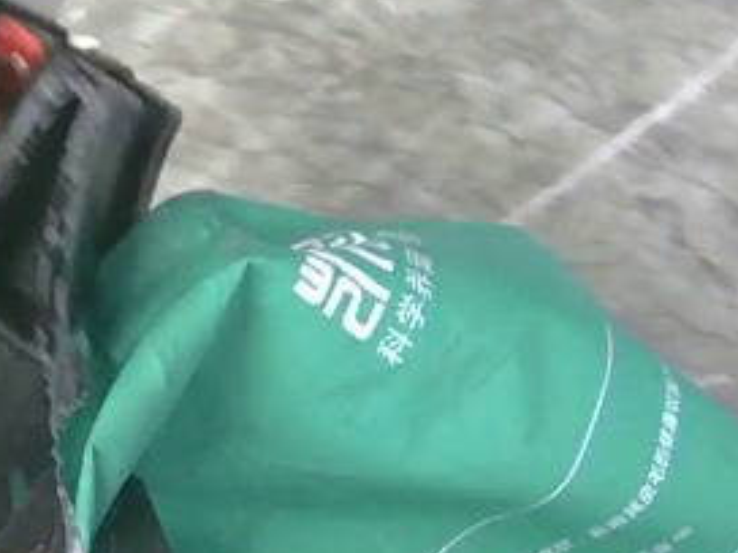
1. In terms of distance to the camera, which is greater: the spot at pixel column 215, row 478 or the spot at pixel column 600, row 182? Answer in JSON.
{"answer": "spot at pixel column 600, row 182"}
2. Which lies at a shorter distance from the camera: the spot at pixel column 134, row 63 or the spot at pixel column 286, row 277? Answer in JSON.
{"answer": "spot at pixel column 286, row 277"}
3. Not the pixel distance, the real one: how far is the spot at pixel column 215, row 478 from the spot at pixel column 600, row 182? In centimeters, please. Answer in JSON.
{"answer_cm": 28.9}
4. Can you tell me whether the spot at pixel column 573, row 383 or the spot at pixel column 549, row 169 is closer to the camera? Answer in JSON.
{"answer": "spot at pixel column 573, row 383"}
